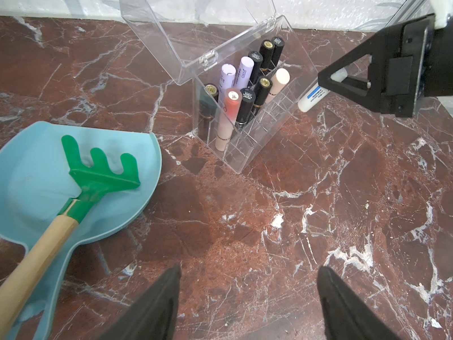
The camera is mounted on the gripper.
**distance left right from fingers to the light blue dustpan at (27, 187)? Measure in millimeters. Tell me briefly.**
Close to 225 millimeters to the left.

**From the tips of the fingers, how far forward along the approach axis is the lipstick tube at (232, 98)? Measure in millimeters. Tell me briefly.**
Approximately 152 millimeters.

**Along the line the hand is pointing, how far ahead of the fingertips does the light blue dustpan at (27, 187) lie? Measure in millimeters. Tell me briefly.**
103 millimeters in the pointing direction.

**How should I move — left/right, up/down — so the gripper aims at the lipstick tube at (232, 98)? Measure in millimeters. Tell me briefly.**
16 millimeters to the left and 59 millimeters up, then it's aligned.

